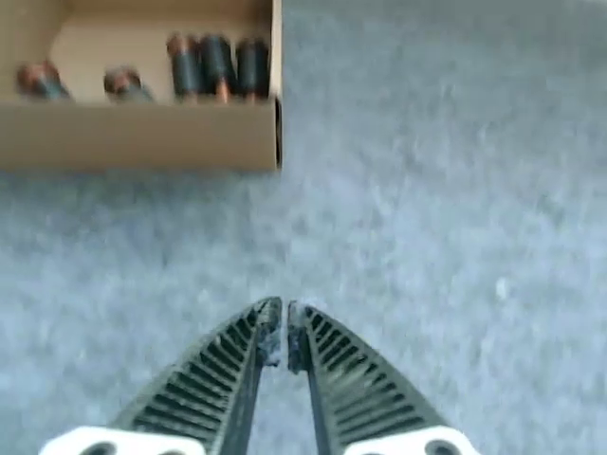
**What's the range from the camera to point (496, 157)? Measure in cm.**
24.2 centimetres

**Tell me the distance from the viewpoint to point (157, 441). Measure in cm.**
7.1 centimetres

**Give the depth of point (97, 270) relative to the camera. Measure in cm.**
18.8 centimetres

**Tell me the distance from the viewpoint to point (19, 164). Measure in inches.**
8.2 inches

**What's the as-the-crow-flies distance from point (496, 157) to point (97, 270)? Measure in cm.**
21.3 centimetres

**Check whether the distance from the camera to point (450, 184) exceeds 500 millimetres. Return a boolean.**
false

